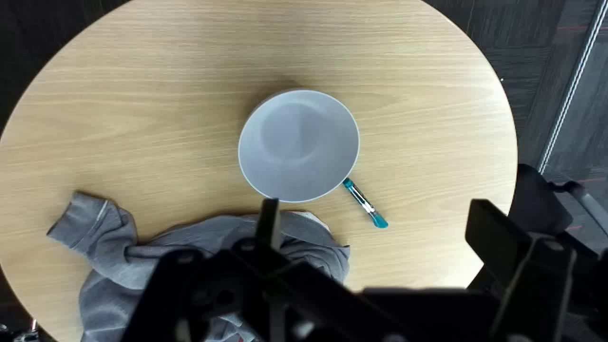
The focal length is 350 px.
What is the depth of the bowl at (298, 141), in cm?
50.7
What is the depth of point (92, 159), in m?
0.484
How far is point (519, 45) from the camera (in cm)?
135.7
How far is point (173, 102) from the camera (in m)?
0.474
